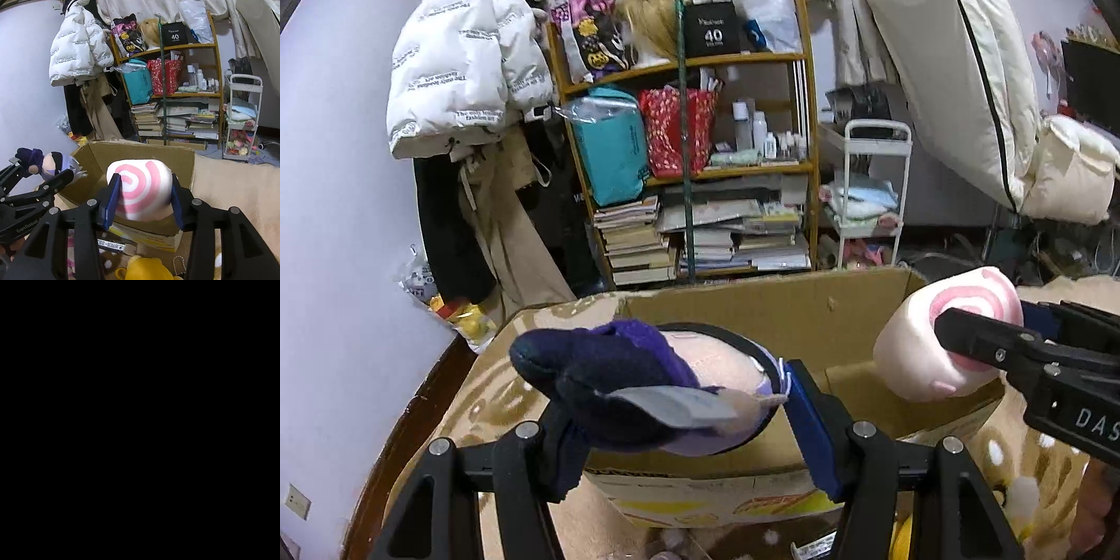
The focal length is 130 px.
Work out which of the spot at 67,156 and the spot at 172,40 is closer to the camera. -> spot at 67,156
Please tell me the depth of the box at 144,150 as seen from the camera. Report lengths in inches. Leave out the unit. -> 9.8
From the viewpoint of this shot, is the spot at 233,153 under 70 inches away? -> Yes.
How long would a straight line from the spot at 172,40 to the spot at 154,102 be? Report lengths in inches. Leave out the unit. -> 18.5
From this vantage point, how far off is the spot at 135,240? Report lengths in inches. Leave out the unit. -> 6.8
